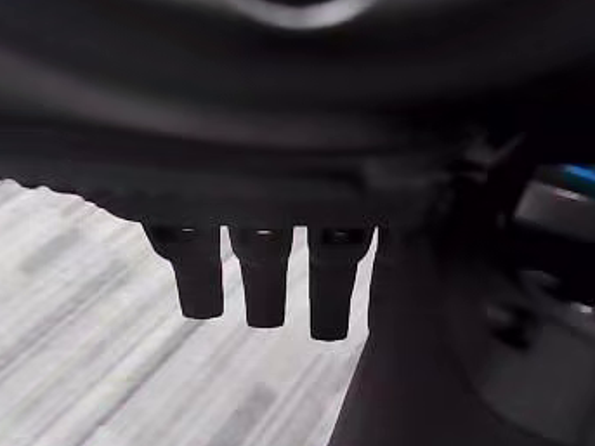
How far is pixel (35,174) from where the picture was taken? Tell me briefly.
2.8 inches, roughly.
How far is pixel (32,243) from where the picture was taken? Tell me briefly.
27.6 inches, roughly.
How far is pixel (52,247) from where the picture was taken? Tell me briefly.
27.7 inches, roughly.
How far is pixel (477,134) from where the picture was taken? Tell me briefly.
2.4 inches, roughly.
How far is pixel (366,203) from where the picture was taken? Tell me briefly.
2.8 inches, roughly.
